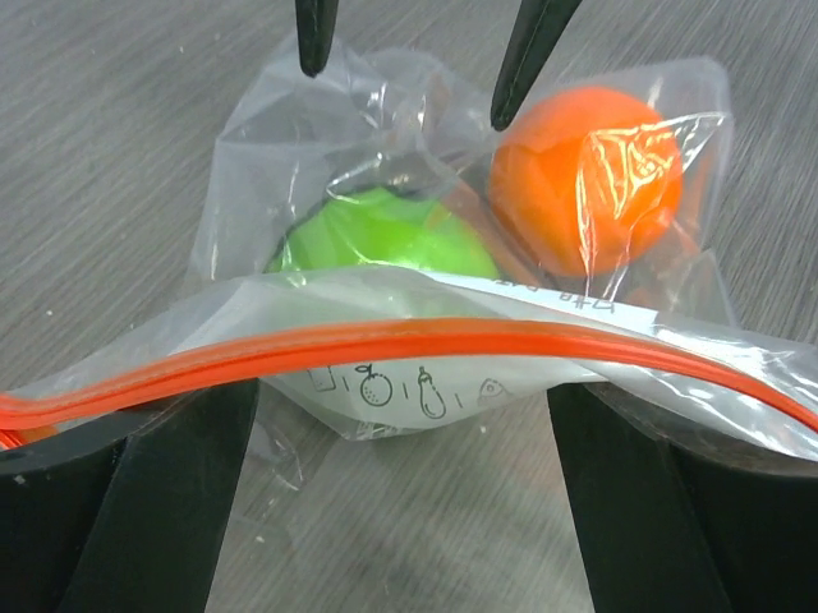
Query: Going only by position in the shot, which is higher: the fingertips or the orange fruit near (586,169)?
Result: The orange fruit near (586,169) is higher in the shot.
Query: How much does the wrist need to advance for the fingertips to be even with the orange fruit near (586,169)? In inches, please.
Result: That'd be 3.1 in.
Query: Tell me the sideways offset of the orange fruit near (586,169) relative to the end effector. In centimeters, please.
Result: Around 6.8 cm to the right.
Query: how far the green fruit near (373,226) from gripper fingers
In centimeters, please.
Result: 4.8 cm from the fingertips.
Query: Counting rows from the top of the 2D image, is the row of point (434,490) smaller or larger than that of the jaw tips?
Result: The row number is larger for point (434,490).
